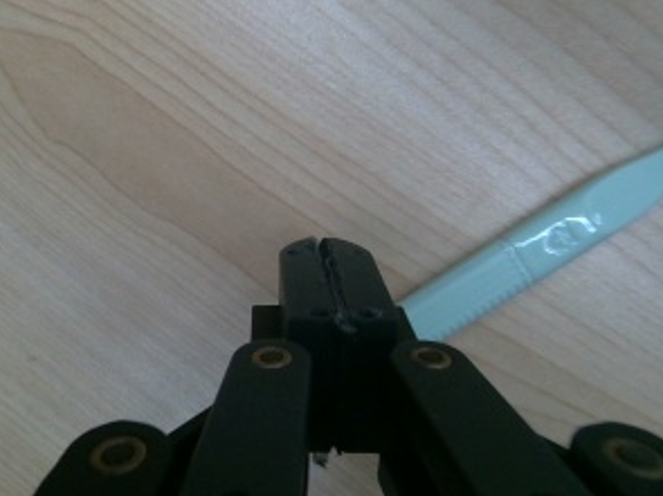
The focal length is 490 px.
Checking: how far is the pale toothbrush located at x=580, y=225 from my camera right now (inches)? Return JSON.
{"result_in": 4.3}
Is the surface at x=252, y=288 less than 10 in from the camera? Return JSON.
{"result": true}
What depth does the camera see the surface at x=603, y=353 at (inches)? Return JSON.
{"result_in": 4.6}
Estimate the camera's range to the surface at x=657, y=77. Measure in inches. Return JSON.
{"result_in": 4.4}
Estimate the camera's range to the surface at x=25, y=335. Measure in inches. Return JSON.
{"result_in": 4.7}
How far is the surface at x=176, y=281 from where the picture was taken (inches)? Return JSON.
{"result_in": 4.6}
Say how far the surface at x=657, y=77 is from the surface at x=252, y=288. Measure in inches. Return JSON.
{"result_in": 3.9}
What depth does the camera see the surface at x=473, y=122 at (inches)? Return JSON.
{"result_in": 4.5}
